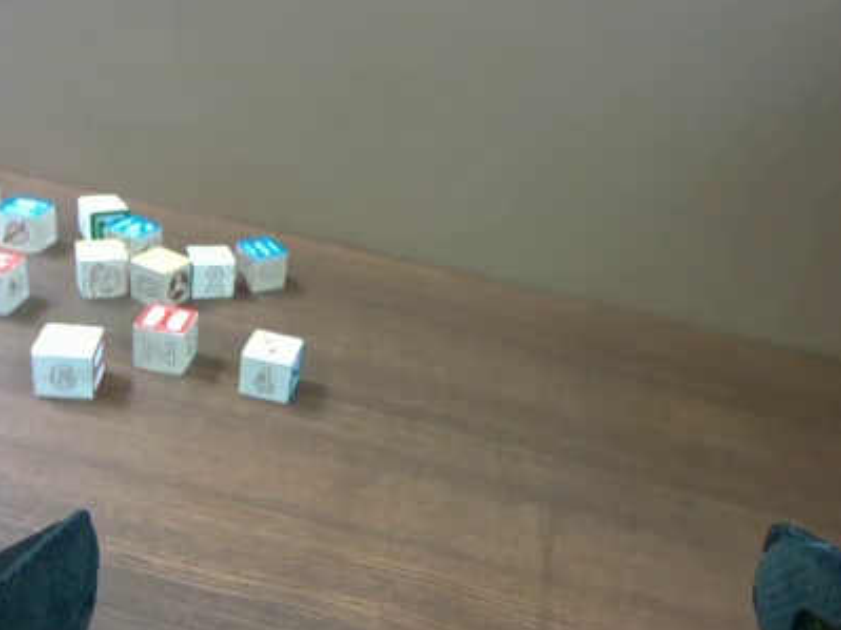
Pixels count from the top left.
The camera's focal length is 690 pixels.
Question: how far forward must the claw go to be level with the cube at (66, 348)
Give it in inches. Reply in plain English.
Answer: Ignoring sideways offset, the cube at (66, 348) is ahead of the fingertips along the tool axis by 9.8 inches.

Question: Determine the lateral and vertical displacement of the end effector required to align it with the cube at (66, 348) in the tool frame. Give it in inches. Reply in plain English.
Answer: In the tool frame, pointing the fingers straight at the cube at (66, 348) calls for a shift of 7.7 inches to the left and 4.0 inches down.

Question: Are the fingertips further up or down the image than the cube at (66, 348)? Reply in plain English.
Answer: The fingertips are further down in the image.

